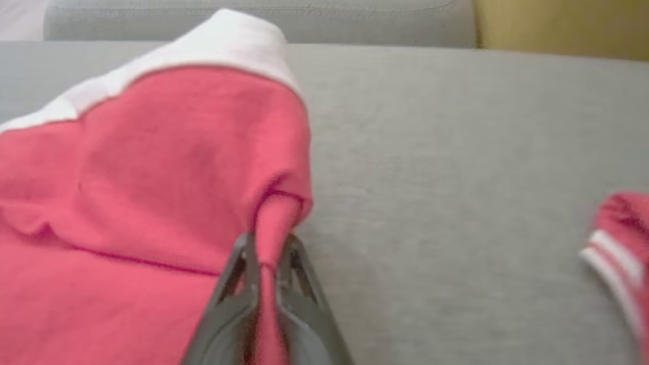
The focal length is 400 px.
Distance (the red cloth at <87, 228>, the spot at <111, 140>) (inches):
1.1
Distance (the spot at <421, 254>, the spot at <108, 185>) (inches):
4.5
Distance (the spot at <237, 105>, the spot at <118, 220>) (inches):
1.9
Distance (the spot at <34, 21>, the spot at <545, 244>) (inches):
63.5
